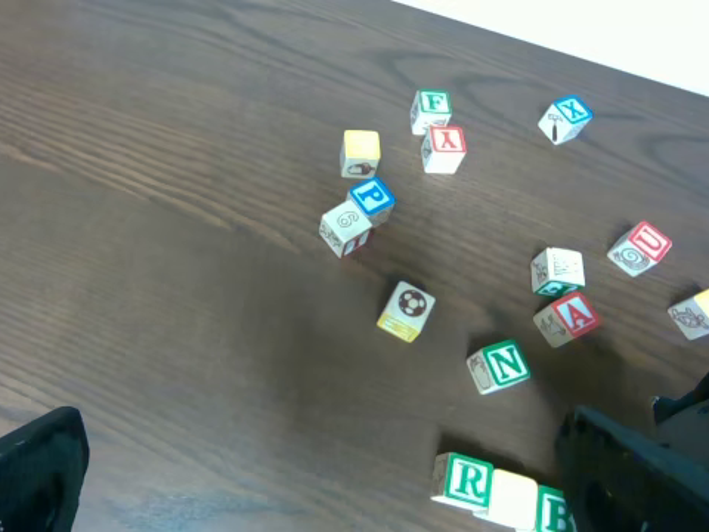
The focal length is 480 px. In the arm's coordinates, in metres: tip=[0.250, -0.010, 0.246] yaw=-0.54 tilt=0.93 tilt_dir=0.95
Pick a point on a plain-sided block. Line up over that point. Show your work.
Plain-sided block: at (408, 309)
Going straight down, the gripper lands at: (272, 486)
Gap right in the picture ≈ 0.093 m
Gap up in the picture ≈ 0.120 m
Picture right, in the arm's axes = (cos(yaw), sin(yaw)) = (cos(-0.54), sin(-0.54)) = (0.858, -0.514)
Picture up, in the arm's axes = (-sin(yaw), cos(yaw)) = (0.514, 0.858)
Move = gap right · picture right + gap up · picture up = 0.093 · (0.858, -0.514) + 0.120 · (0.514, 0.858) = (0.141, 0.055) m
New position = tip + move = (0.250, -0.010) + (0.141, 0.055) = (0.391, 0.045) m
Distance to move = √(0.141² + 0.055²) = 0.151 m
Lined up before moving (within 0.02 m)? 0.151 ≥ 0.02, so no
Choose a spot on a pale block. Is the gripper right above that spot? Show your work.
Pale block: at (346, 226)
Going straight down, the gripper lands at: (272, 486)
Gap right in the picture ≈ 0.048 m
Gap up in the picture ≈ 0.188 m
Picture right, in the arm's axes = (cos(yaw), sin(yaw)) = (cos(-0.54), sin(-0.54)) = (0.858, -0.514)
Picture up, in the arm's axes = (-sin(yaw), cos(yaw)) = (0.514, 0.858)
Move = gap right · picture right + gap up · picture up = 0.048 · (0.858, -0.514) + 0.188 · (0.514, 0.858) = (0.138, 0.137) m
New position = tip + move = (0.250, -0.010) + (0.138, 0.137) = (0.388, 0.127) m
Distance to move = √(0.138² + 0.137²) = 0.194 m
Lined up (within 0.02 m)? 0.194 ≥ 0.02, so no
